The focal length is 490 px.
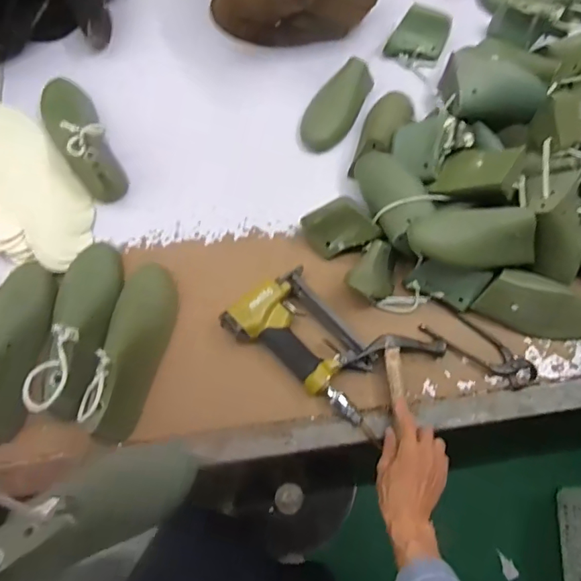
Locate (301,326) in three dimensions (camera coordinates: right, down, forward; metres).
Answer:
(0.016, 0.050, 0.687)

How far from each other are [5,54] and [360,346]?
0.77 metres

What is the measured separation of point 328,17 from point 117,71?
38.6cm

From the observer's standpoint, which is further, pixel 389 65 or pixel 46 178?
pixel 389 65

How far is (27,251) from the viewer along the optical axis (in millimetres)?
732

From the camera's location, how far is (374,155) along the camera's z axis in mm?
752

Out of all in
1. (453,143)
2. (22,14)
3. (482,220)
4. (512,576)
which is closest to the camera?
(482,220)

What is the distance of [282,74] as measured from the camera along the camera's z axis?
87.0cm

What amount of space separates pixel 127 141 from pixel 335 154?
34.6 cm

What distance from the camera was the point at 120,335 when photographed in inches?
25.77

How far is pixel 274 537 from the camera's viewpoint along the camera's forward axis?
3.946 ft

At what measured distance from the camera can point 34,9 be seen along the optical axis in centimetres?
81.3

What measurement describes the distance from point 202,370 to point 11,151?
46.3cm

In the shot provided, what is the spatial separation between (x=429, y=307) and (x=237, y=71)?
21.19 inches

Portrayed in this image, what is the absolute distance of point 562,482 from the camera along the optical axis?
125.5cm

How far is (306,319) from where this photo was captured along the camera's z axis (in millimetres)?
692

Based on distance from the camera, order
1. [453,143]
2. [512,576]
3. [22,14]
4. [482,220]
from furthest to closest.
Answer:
[512,576], [22,14], [453,143], [482,220]

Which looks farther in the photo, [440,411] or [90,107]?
[90,107]

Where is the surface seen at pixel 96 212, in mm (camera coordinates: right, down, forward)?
(-299, -121, 765)

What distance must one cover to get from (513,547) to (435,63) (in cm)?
115.0

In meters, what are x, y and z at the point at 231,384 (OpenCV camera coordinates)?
(-0.081, 0.131, 0.688)

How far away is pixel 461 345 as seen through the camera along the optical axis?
0.69 meters

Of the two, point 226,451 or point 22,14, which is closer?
point 226,451
